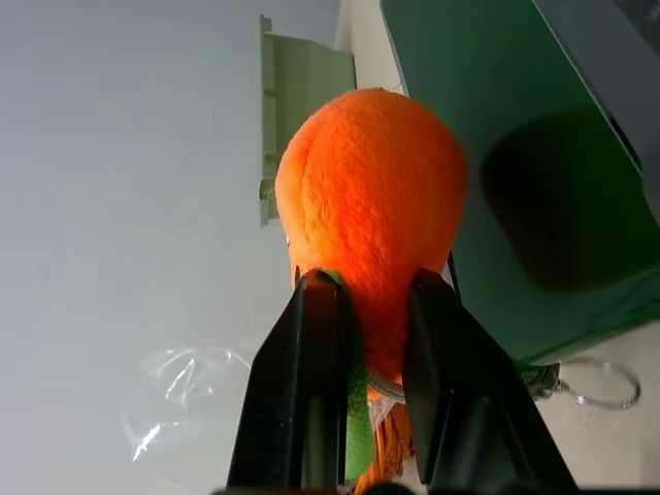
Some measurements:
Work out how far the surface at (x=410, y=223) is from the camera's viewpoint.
approximately 3.2in
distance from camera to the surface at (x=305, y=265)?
approximately 3.5in
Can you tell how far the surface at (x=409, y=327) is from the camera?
approximately 3.2in
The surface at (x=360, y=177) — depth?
approximately 3.2in
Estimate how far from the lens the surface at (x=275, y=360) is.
approximately 2.6in
